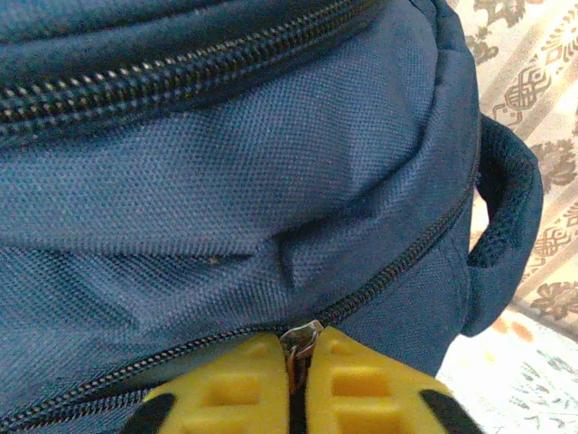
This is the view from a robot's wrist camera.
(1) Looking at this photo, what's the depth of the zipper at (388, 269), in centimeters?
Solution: about 9.4 centimeters
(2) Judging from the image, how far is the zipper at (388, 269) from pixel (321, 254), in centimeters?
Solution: about 3.0 centimeters
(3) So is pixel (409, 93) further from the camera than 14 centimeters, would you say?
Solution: no
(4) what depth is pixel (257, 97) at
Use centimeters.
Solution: about 6.5 centimeters
